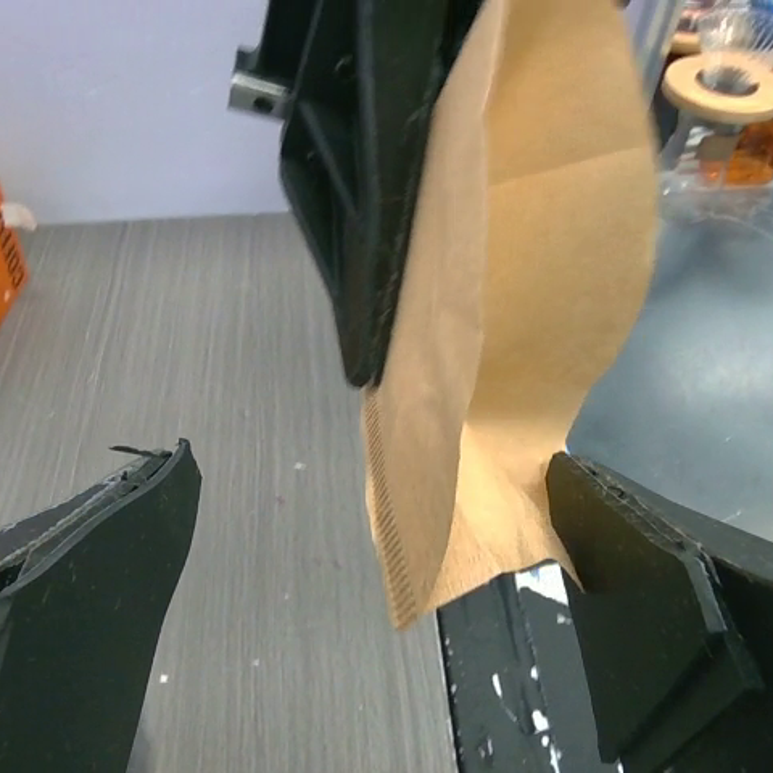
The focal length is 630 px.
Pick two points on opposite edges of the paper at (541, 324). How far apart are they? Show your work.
Real span ≈ 4.8 cm
Opposite edges: (403, 290), (622, 344)
Span in the image = √((622 - 403)² + (344 - 290)²) = 226 px
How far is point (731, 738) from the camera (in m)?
0.077
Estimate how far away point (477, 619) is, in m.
0.449
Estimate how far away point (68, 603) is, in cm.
9.0
